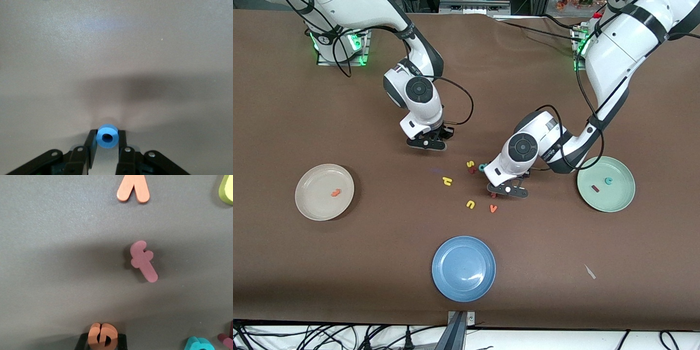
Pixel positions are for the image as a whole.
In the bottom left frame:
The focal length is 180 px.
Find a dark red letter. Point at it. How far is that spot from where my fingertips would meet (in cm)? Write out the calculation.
Where the fingertips would meet: pixel (102, 344), depth ≈ 16.4 cm
Dark red letter: pixel (144, 261), depth ≈ 13.3 cm
Forward = object depth - fingertip depth = 13.3 - 16.4 = -3.1 cm
Right of the fingertips ≈ 3.3 cm
Down from the fingertips ≈ -7.4 cm
Total distance = sqrt(forward^2 + right^2 + down^2) = sqrt((-3.1)^2 + 3.3^2 + (-7.4)^2) = 8.7 cm
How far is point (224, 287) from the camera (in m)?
0.148
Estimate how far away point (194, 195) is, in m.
0.130
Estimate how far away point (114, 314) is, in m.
0.151
